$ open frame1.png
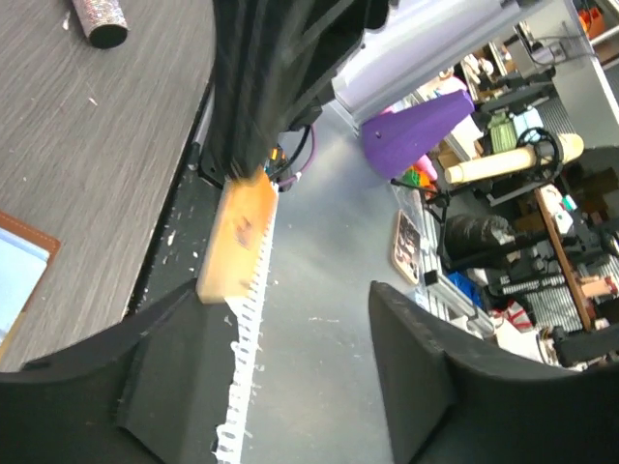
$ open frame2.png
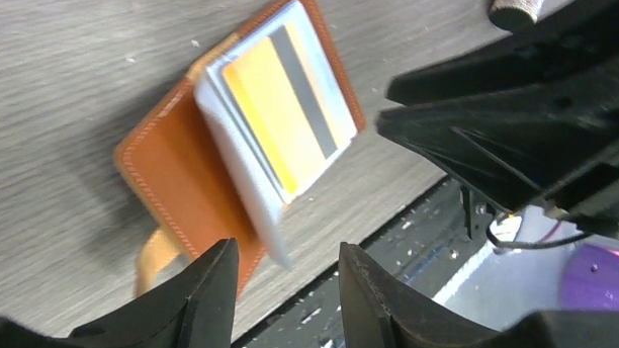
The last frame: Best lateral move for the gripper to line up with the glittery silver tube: right.
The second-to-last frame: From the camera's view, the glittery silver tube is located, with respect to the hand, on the left.
